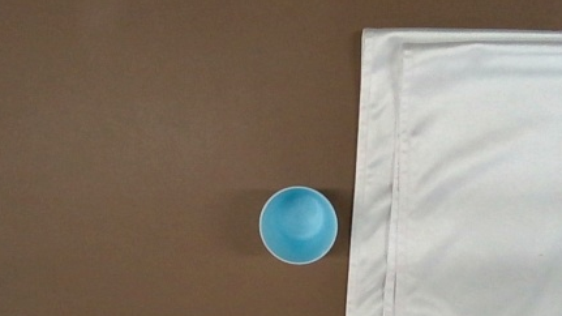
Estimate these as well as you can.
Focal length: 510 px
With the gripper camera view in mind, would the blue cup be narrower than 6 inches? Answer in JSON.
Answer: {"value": true}
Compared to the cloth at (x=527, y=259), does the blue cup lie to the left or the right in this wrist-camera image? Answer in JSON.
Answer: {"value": "left"}
